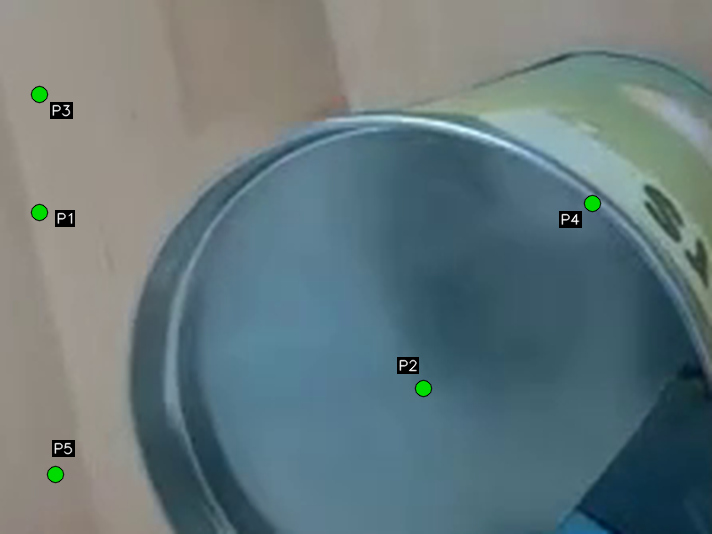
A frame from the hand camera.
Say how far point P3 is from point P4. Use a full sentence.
Point P3 and point P4 are 20.9 cm apart.
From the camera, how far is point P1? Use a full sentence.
The estimated depth of point P1 from the camera is 29.3 cm.
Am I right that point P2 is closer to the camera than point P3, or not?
yes
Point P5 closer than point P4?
no
